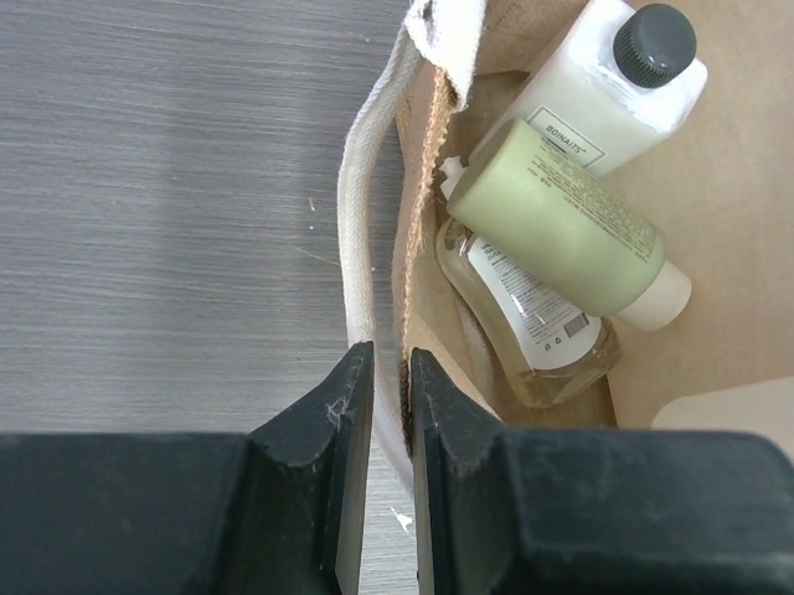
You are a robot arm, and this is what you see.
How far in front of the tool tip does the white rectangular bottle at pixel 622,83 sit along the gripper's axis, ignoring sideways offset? 6 in
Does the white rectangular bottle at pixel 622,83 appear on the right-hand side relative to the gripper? Yep
